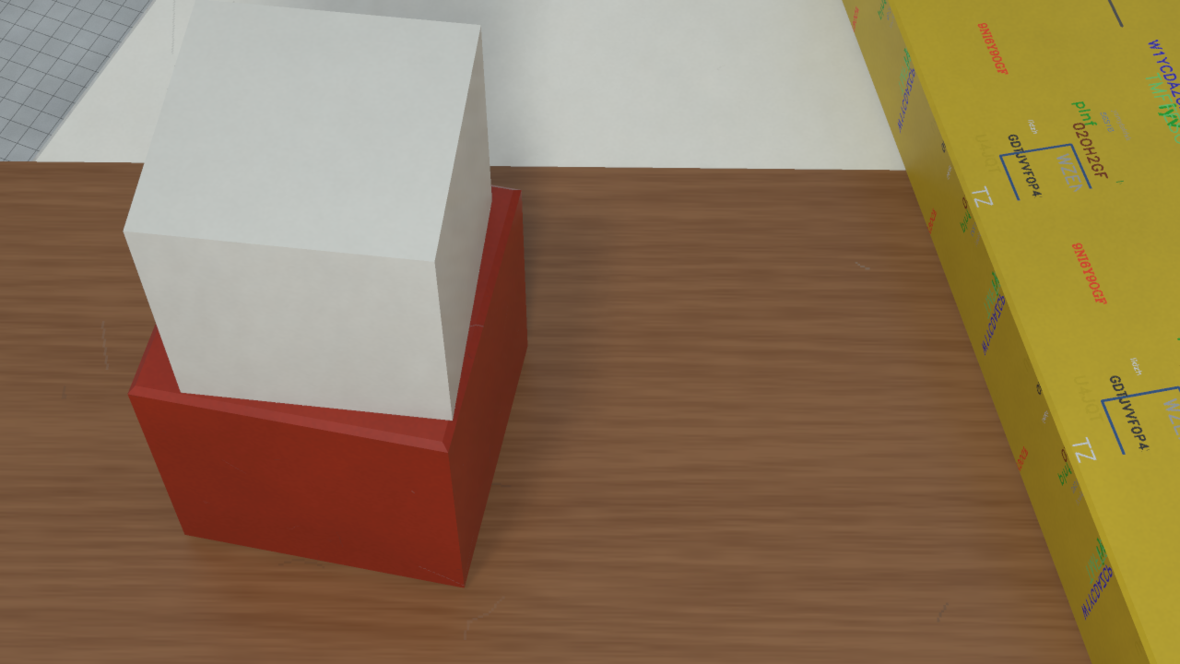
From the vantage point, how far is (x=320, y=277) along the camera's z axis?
25.2 cm

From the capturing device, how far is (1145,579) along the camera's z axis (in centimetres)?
29.7

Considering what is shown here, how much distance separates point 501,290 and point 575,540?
53mm

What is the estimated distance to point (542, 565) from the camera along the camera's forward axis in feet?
1.069

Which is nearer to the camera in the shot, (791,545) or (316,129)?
(316,129)

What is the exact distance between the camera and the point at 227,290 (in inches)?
10.14

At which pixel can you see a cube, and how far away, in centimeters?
[317,207], 25.0 centimeters

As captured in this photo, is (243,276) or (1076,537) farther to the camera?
(1076,537)

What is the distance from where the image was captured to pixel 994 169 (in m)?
0.343

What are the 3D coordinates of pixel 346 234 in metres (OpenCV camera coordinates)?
(-0.034, -0.013, 0.248)

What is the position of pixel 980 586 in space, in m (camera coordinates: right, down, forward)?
(0.070, 0.046, 0.324)

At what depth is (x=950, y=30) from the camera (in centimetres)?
36.2

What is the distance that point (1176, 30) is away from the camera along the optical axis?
363 millimetres

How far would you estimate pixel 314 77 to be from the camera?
10.35 inches

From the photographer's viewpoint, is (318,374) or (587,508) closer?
(318,374)

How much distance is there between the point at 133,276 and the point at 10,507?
0.177 feet

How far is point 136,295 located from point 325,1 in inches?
3.34

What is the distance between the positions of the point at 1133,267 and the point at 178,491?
6.95 inches
